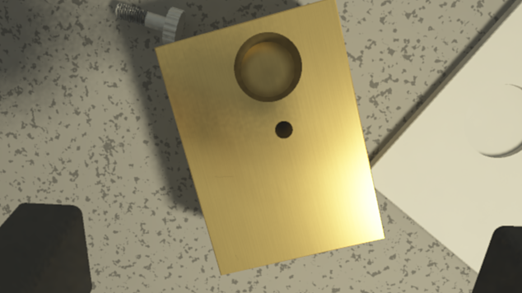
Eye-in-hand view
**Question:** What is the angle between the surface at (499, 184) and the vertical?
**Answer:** 90 degrees

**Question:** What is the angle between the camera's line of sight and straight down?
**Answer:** 8 degrees

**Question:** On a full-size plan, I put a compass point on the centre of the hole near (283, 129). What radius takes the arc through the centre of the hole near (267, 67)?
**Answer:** 2.6 centimetres

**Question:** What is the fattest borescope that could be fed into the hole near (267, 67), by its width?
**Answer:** 2.8 centimetres

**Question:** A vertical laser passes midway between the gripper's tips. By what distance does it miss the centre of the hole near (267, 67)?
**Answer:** 4.0 centimetres

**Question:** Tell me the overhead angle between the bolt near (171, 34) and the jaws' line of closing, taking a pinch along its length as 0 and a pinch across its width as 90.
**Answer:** 14 degrees

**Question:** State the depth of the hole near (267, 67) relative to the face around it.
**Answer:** 5.1 centimetres

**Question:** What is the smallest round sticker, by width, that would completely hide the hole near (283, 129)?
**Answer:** 0.8 centimetres

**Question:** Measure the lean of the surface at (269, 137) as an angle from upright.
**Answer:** 90 degrees

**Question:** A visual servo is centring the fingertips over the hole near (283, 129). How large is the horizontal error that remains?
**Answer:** 1.6 centimetres

